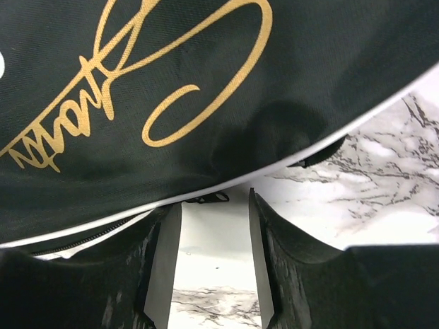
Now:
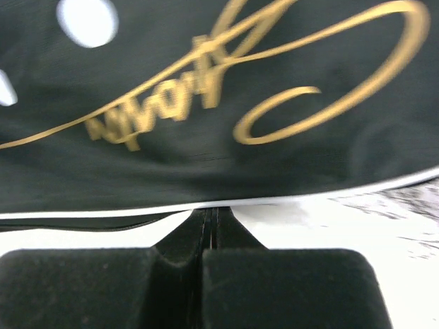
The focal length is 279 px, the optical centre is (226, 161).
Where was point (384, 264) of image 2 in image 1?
[334, 230]
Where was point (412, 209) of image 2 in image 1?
[342, 169]
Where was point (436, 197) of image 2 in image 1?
[360, 152]
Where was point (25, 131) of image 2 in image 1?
out of view
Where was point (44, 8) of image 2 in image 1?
out of view
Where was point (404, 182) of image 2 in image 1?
[323, 143]
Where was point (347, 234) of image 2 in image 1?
[288, 206]
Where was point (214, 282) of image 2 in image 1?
on the gripper
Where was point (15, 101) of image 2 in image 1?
out of view
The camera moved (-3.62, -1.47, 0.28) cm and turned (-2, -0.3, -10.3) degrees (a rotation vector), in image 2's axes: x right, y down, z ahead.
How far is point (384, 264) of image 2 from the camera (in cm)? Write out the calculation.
In image 1: (334, 230)
Lens distortion: small
Corrected for the turn = (334, 230) rotated by (2, 0.3, 10.3) degrees = (322, 238)
Disparity in x = 322 - 384 = -62 px
Pixels from centre = 322 - 226 = 96 px
Depth = (focal length * move right - pixels from centre * move ahead) / disparity = (279 * (-3.62) - 96 * 0.28) / (-62) = (-1009.98 - 26.88) / (-62) = -1036.86 / (-62) = 16.7 cm
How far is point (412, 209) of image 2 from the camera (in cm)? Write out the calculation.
In image 1: (342, 169)
Lens distortion: small
Corrected for the turn = (342, 169) rotated by (2, 0.3, 10.3) degrees = (341, 180)
Disparity in x = 341 - 412 = -71 px
Pixels from centre = 341 - 226 = 115 px
Depth = (focal length * move right - pixels from centre * move ahead) / disparity = (279 * (-3.62) - 115 * 0.28) / (-71) = (-1009.98 - 32.2) / (-71) = -1042.18 / (-71) = 14.7 cm
